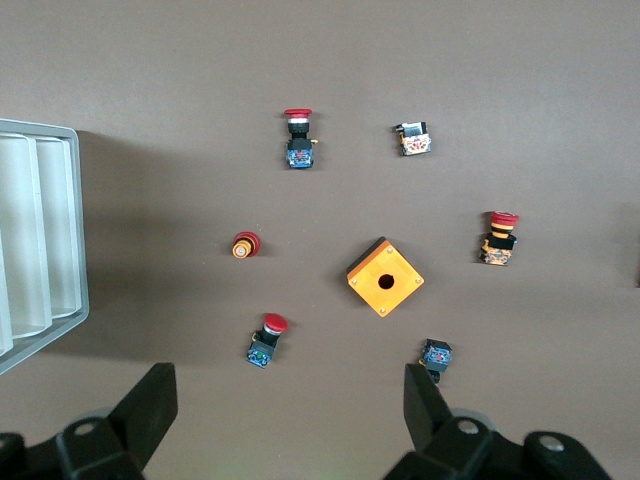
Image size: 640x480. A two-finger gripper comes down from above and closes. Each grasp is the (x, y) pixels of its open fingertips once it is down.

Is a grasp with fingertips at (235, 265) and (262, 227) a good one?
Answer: Yes

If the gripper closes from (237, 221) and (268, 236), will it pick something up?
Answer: No

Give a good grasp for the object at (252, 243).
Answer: [[239, 261], [254, 228]]

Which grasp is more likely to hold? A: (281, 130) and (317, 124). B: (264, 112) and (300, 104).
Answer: A

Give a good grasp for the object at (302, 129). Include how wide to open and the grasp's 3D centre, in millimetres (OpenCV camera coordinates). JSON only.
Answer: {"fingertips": [[281, 139], [319, 139]], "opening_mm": 53, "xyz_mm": [-31, -146, 539]}

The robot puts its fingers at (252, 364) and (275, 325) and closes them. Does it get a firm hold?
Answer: No

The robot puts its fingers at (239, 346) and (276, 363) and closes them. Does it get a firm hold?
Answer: Yes

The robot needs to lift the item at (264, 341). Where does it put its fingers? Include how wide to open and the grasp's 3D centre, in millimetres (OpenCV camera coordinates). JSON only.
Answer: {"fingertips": [[248, 329], [283, 345]], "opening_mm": 59, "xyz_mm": [-89, 146, 605]}

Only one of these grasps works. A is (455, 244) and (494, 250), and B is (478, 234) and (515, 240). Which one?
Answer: B

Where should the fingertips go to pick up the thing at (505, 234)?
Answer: [[475, 234], [518, 240]]

